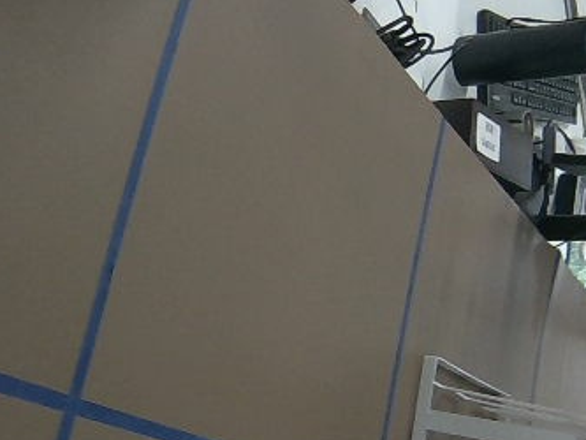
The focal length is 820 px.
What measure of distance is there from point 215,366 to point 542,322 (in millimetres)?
712

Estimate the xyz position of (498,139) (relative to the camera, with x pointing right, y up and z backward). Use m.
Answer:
(0.273, 0.107, -1.129)

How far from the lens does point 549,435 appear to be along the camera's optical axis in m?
0.77

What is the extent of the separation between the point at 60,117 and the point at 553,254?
90.2cm

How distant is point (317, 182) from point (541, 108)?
0.75 meters

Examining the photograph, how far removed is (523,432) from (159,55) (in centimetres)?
49.5

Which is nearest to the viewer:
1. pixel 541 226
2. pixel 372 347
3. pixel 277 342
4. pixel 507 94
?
pixel 277 342

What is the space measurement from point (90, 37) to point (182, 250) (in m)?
0.15

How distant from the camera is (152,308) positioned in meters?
0.52

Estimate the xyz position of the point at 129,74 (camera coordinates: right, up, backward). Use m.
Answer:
(-0.102, 0.091, -0.505)

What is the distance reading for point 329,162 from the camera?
70.5 cm

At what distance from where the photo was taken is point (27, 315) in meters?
0.44

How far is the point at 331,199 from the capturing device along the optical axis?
0.71 m

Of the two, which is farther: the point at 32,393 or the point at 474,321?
the point at 474,321

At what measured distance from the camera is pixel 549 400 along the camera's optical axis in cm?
119.5

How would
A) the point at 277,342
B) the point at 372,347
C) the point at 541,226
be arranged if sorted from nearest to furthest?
the point at 277,342 < the point at 372,347 < the point at 541,226

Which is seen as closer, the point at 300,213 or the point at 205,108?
the point at 205,108

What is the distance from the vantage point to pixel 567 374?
125.7 centimetres

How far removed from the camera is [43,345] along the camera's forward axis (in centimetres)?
45.0

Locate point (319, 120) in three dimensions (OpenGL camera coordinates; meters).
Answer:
(0.021, 0.083, -0.689)

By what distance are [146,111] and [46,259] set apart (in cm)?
12.3

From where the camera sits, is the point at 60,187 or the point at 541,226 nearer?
the point at 60,187

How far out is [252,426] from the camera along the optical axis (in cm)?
61.3
